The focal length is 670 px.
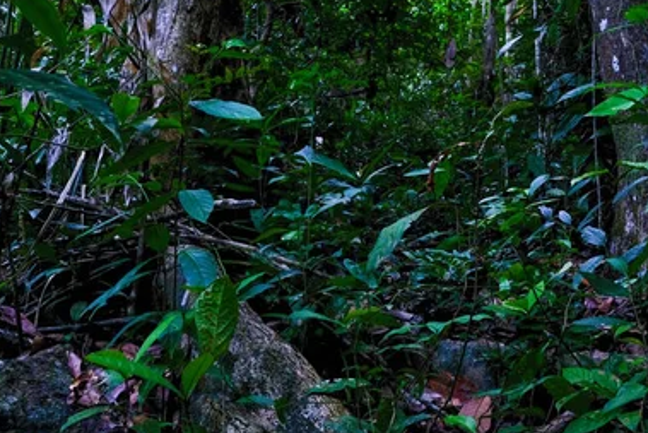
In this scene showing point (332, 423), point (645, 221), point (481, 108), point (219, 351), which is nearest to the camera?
point (219, 351)

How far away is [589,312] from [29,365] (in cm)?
168

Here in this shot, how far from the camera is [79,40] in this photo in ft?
7.35

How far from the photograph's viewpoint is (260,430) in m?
1.59

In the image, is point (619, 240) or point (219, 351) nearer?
point (219, 351)

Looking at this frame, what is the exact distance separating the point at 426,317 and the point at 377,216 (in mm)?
721

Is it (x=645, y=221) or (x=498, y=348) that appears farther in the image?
(x=645, y=221)

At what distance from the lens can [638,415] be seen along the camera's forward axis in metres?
1.18

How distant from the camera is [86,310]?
2080 millimetres

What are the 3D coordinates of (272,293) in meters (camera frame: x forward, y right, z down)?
(2.26, -0.17, 0.25)

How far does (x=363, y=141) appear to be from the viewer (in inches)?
166

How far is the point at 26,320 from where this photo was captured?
213cm

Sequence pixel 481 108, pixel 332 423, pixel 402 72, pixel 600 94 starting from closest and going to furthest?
1. pixel 332 423
2. pixel 600 94
3. pixel 481 108
4. pixel 402 72

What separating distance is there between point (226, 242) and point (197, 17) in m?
1.38

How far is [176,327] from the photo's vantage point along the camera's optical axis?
1.34 metres

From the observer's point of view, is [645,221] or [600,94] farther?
[600,94]

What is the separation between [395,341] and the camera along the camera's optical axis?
2176 mm

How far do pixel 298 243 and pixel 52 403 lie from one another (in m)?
0.81

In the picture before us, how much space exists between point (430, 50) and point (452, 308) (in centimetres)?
376

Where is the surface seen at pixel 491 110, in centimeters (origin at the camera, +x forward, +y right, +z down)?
(353, 91, -57)

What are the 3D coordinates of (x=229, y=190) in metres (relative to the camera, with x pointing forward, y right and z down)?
(2.85, -0.39, -0.11)

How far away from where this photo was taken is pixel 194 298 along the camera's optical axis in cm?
180

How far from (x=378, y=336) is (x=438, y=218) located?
5.37 ft
